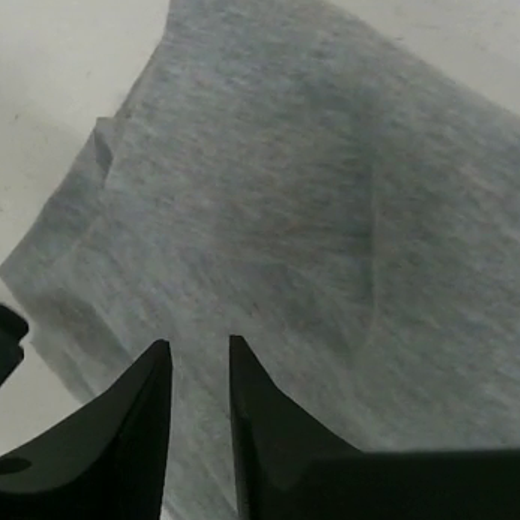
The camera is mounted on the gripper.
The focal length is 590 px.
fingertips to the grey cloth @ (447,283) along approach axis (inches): 0.4
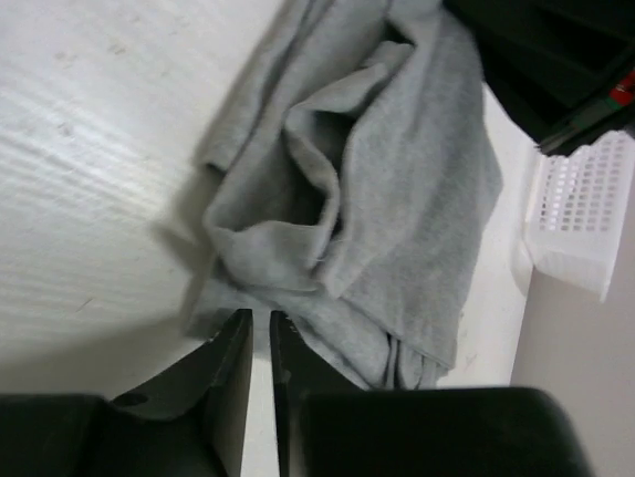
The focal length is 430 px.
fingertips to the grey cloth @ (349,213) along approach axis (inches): 1.5
